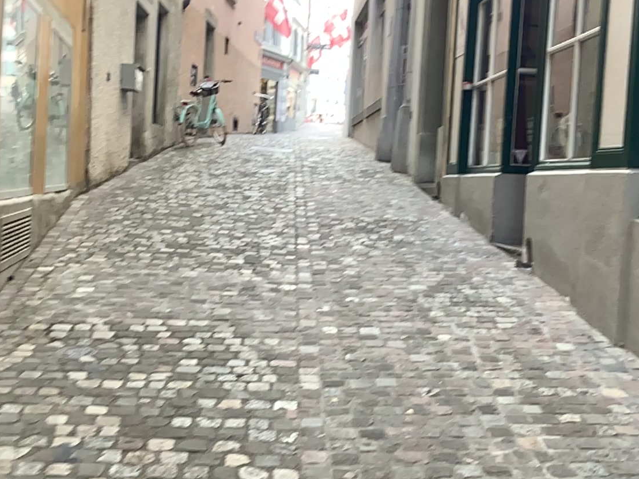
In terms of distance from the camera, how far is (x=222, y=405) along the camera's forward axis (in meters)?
3.55

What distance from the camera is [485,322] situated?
4.74 m

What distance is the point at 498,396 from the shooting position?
3710 mm

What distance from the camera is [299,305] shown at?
196 inches

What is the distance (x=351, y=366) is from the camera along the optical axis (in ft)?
13.3

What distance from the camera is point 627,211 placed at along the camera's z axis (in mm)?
4388

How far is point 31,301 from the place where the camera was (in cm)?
499

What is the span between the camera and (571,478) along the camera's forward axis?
2.98 metres

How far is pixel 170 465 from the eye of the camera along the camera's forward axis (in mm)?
3000
